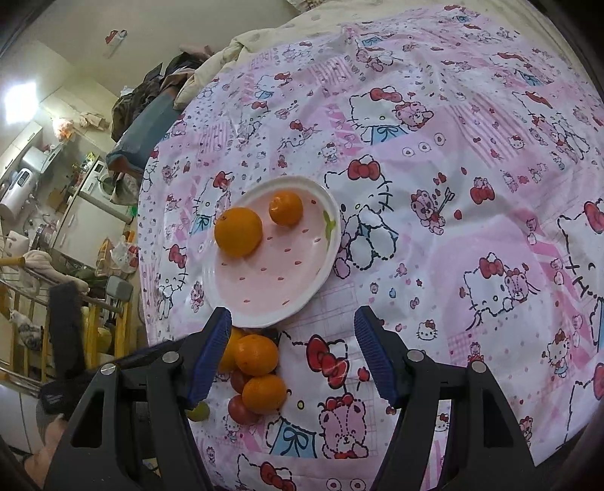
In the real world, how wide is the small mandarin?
4.2 cm.
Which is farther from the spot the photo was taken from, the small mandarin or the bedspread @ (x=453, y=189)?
The small mandarin.
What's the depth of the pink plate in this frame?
26.4 cm.
